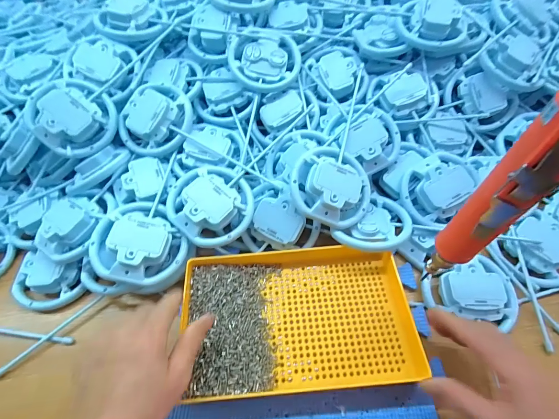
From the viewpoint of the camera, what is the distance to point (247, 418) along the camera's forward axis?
292 millimetres

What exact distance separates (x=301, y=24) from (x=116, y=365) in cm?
49.7

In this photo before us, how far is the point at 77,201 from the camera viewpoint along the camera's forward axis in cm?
37.8

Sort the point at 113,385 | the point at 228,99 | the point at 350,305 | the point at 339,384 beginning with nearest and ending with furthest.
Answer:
the point at 113,385
the point at 339,384
the point at 350,305
the point at 228,99

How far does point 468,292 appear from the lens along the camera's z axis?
0.336 m

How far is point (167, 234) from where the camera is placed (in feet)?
1.128

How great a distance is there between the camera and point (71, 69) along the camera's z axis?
422mm

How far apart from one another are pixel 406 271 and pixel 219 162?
28.2 cm

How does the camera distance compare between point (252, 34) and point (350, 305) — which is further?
point (252, 34)

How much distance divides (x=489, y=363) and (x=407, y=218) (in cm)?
17.2

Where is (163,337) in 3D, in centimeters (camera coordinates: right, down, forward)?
(-9.8, 10.8, 25.1)

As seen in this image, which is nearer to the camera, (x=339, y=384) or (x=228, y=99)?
(x=339, y=384)

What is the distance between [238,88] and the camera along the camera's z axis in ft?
1.435

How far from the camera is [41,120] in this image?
1.216 ft

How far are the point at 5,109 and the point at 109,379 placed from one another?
1.527ft

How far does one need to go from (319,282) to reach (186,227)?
6.79 inches

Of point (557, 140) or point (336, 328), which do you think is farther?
point (336, 328)

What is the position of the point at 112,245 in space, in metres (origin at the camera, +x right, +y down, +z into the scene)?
(-0.181, 0.039, 0.322)

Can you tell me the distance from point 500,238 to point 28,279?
1.980 feet

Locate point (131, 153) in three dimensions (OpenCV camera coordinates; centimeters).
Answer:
(-20.6, -7.8, 41.3)

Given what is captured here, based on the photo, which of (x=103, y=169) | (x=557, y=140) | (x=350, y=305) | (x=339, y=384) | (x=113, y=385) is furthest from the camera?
(x=103, y=169)

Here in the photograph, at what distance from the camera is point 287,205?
1.199ft

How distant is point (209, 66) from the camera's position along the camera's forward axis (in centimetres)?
47.5
